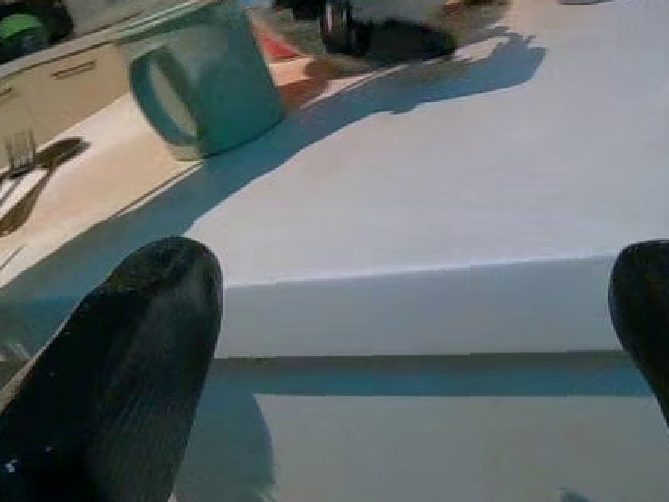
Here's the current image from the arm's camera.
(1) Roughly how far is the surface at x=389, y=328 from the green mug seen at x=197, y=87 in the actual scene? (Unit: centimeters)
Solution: 20.7
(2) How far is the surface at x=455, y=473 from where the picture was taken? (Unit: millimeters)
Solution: 243
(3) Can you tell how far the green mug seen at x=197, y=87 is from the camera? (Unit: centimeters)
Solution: 34.8
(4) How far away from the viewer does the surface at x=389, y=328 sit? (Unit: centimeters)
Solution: 20.9
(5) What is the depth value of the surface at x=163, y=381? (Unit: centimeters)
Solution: 7.7
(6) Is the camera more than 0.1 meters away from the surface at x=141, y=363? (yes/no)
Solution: No.
